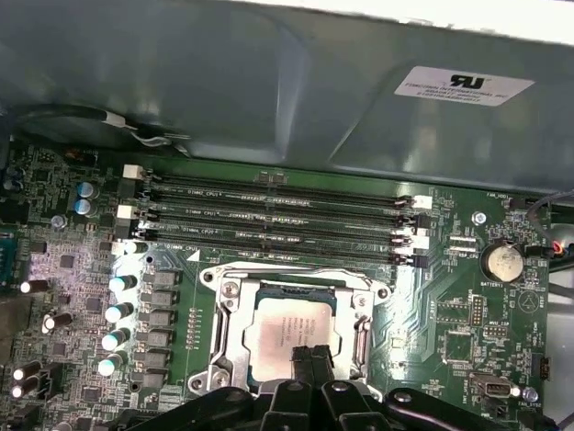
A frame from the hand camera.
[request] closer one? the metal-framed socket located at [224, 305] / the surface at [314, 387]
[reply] The surface at [314, 387].
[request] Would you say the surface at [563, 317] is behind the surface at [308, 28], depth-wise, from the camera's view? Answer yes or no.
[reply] Yes.
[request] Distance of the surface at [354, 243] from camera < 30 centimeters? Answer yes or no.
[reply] Yes.
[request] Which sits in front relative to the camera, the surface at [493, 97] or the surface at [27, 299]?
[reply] The surface at [493, 97].
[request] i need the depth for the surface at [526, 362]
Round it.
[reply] 20 centimeters.
